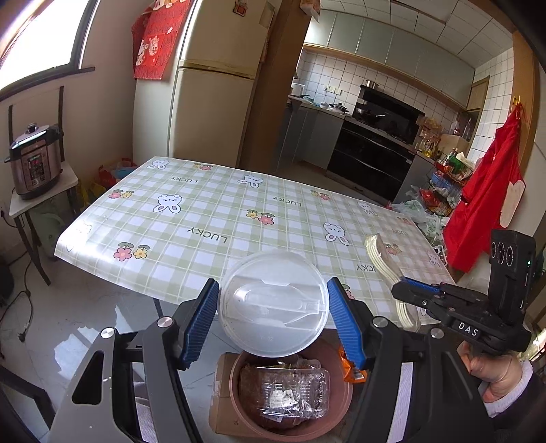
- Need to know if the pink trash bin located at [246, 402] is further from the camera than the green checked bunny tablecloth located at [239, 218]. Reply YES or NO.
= NO
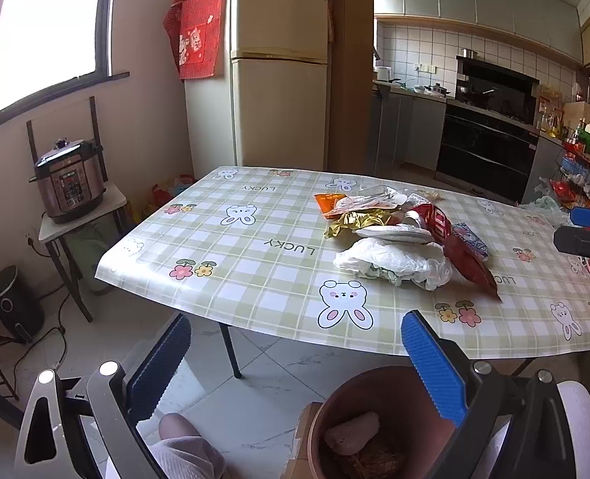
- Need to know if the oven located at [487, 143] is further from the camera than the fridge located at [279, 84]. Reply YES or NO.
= YES
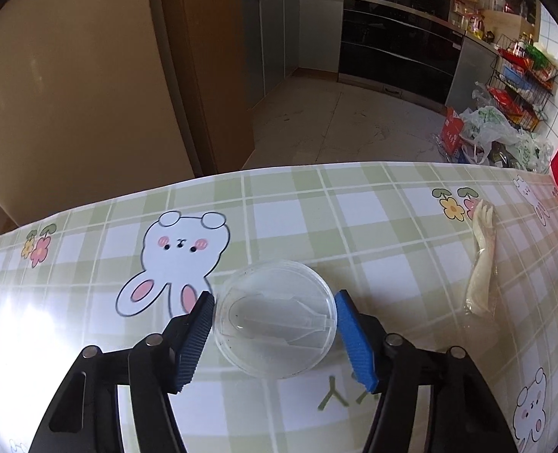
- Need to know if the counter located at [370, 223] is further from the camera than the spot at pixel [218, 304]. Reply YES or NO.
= YES
